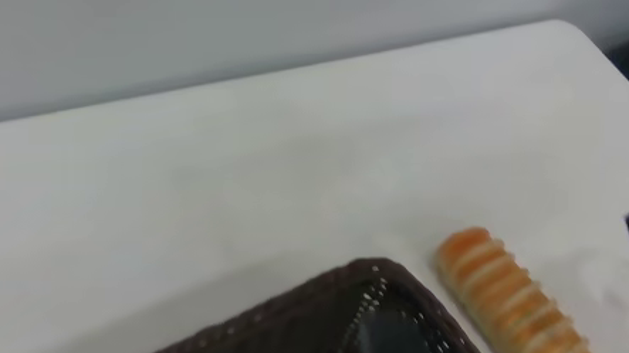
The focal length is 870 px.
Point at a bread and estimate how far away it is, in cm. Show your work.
Location: (524, 325)
Edges: (485, 335), (539, 287)
Apparent size = √((539 − 485)² + (335 − 287)²) = 72 px
Physical size ≈ 5.7 cm
Depth = focal length × physical size ÷ apparent size = 870 × 5.7 ÷ 72 = 68.9 cm
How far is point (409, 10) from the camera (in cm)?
89.2
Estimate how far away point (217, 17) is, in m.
0.756
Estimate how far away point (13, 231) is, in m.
0.656
